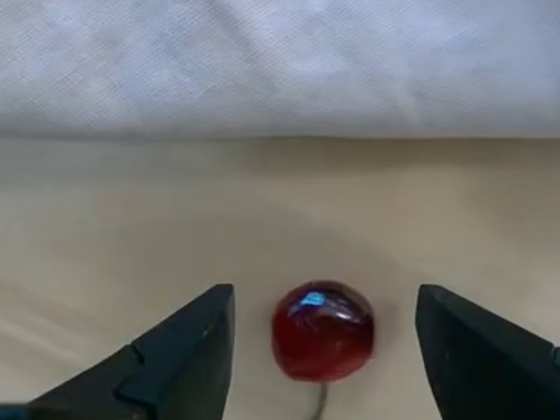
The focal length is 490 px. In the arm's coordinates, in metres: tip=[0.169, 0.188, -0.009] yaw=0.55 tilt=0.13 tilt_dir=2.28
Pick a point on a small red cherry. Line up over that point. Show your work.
Small red cherry: pixel (321, 331)
Where the gripper would land: (337, 310)
Error right in the image ≈ -0.003 m
Error up in the image ≈ -0.003 m
Image right, in the arm's axes = (cos(yaw), sin(yaw)) = (cos(0.55), sin(0.55)) = (0.853, 0.523)
Image up, in the arm's axes = (-sin(yaw), cos(yaw)) = (-0.523, 0.853)
Move = error right * image right + error up * image up = -0.003 * (0.853, 0.523) + (-0.003) * (-0.523, 0.853) = (-0.001, -0.004) m
Target = tip + move = (0.169, 0.188) + (-0.001, -0.004) = (0.168, 0.184) m
Length of the move = sqrt((-0.001)^2 + (-0.004)^2) = 0.004 m
Lined up before the move (within 0.02 m)? 0.004 < 0.02, so yes
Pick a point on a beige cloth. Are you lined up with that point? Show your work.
Beige cloth: pixel (288, 33)
Where the gripper would land: (337, 310)
Error right in the image ≈ -0.011 m
Error up in the image ≈ 0.057 m
Image right, in the arm's axes = (cos(yaw), sin(yaw)) = (cos(0.55), sin(0.55)) = (0.853, 0.523)
Image up, in the arm's axes = (-sin(yaw), cos(yaw)) = (-0.523, 0.853)
Move = error right * image right + error up * image up = -0.011 * (0.853, 0.523) + 0.057 * (-0.523, 0.853) = (-0.039, 0.043) m
Target = tip + move = (0.169, 0.188) + (-0.039, 0.043) = (0.130, 0.231) m
Length of the move = sqrt((-0.039)^2 + 0.043^2) = 0.058 m
Lined up (within 0.02 m)? 0.058 >= 0.02, so no
